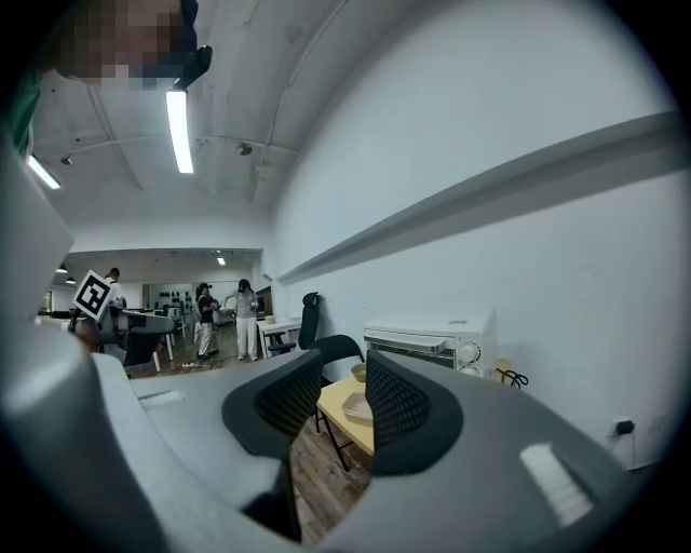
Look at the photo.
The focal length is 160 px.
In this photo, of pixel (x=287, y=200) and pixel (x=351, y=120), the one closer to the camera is pixel (x=351, y=120).
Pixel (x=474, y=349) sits 13.8 in from the camera.
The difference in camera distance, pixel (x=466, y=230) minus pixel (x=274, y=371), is 25.1 in.
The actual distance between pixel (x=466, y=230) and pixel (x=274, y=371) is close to 37.9 in.
